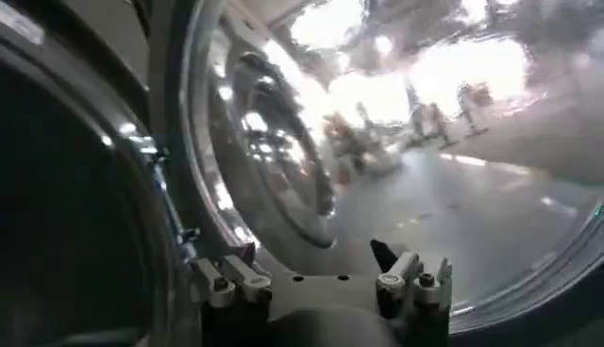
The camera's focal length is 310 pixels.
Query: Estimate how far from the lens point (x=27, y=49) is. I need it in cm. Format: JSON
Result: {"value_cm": 32.5}
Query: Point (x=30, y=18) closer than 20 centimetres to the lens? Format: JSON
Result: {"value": false}
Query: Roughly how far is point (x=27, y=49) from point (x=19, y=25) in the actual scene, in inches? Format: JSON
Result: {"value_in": 0.9}
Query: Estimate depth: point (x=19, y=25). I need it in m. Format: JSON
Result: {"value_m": 0.314}
